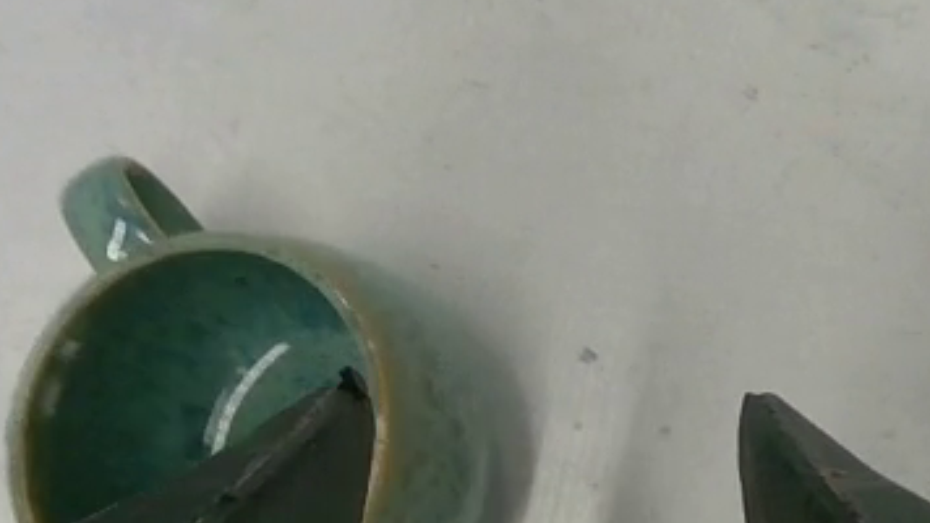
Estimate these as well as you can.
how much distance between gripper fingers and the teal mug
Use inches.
About 6.1 in.

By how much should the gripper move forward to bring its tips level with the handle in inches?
Approximately 3.8 in.

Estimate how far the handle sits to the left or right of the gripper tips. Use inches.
Best guess: 4.4 in to the left.

